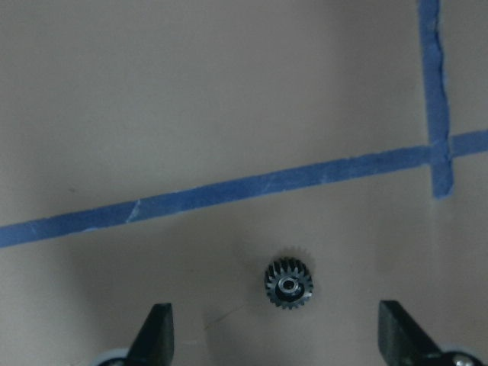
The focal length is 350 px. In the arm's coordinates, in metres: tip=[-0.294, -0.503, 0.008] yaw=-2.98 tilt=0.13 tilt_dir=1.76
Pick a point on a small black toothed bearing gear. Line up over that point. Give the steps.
Small black toothed bearing gear: pixel (288, 284)
Spot straight below the gripper: (271, 299)
Offset right in the picture ≈ 0.007 m
Offset up in the picture ≈ 0.008 m
Picture right, in the arm's axes = (cos(yaw), sin(yaw)) = (cos(-2.98), sin(-2.98)) = (-0.987, -0.161)
Picture up, in the arm's axes = (-sin(yaw), cos(yaw)) = (0.161, -0.987)
Move = offset right × picture right + offset up × picture up = 0.007 × (-0.987, -0.161) + 0.008 × (0.161, -0.987) = (-0.006, -0.009) m
Target = tip + move = (-0.294, -0.503) + (-0.006, -0.009) = (-0.300, -0.512) m
Distance to move = √((-0.006)² + (-0.009)²) = 0.011 m
Lined up already (within 0.02 m)? 0.011 < 0.02, so yes
